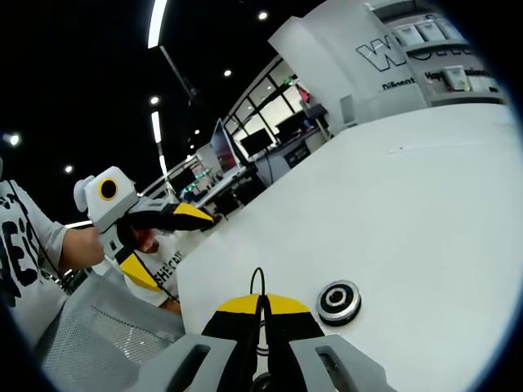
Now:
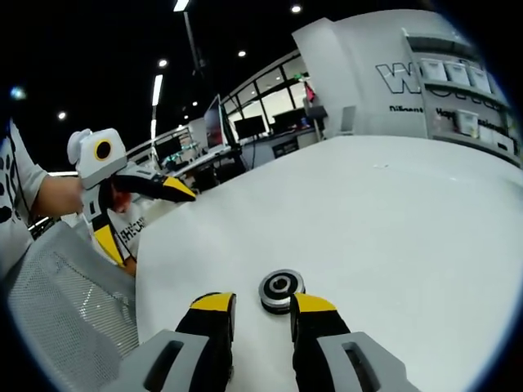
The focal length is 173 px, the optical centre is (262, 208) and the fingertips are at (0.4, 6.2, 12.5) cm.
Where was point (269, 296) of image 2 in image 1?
[327, 311]
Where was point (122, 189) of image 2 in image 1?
[140, 227]
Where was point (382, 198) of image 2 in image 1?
[405, 184]
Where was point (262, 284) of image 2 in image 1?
[318, 300]
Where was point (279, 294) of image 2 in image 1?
[337, 307]
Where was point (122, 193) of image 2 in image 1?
[144, 231]
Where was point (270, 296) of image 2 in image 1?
[328, 311]
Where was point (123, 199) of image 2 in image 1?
[146, 237]
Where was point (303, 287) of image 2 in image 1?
[359, 296]
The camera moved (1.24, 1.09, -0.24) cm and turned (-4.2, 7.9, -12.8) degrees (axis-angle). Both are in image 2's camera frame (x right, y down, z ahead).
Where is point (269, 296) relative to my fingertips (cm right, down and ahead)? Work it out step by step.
In image 1: (327, 311)
Lens distortion: too large to triangulate
Depth ~ 13.6 cm
Right of the camera ~ 0.6 cm
Down from the camera ~ 7.6 cm
From the fingertips = (right, down, depth) - fingertips = (0.6, 7.6, 13.6) - (0.4, 6.2, 12.5) = (0.2, 1.4, 1.1) cm
Would the fingertips close on that exact spot? maybe
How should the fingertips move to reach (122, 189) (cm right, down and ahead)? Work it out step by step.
In image 1: (140, 227)
Lens distortion: too large to triangulate
Depth ~ 18.8 cm
Right of the camera ~ -20.3 cm
Down from the camera ~ -2.8 cm
From the fingertips = (right, down, depth) - fingertips = (-20.3, -2.8, 18.8) - (0.4, 6.2, 12.5) = (-20.7, -9.0, 6.3) cm
Would the fingertips close on that exact spot? no
